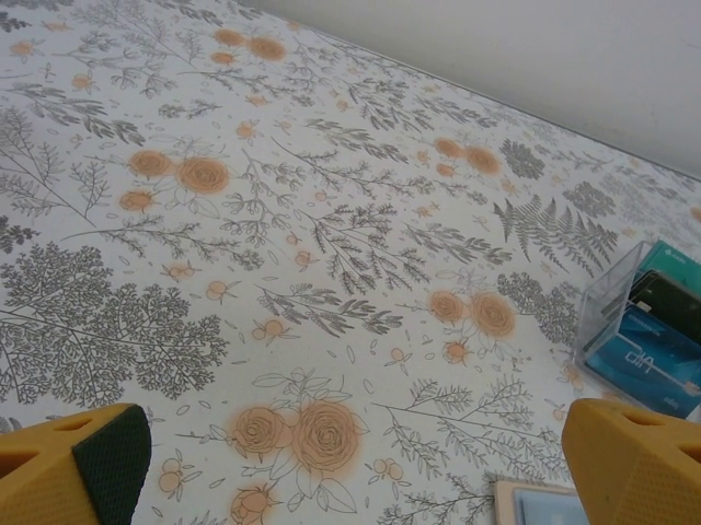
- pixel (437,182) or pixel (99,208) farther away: pixel (437,182)
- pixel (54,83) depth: 35cm
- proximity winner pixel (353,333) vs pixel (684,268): pixel (353,333)
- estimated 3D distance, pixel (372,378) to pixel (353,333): 4cm
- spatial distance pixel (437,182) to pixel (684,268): 22cm
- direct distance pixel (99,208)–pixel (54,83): 14cm
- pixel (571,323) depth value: 38cm
